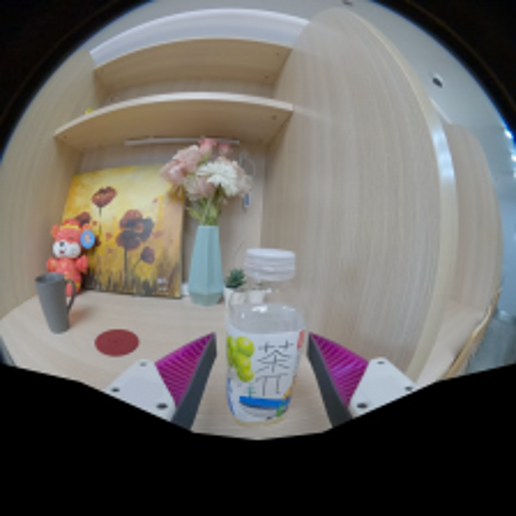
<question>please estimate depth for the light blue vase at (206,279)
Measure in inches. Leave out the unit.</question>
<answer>18.5</answer>
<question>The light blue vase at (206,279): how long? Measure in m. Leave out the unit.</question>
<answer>0.195</answer>
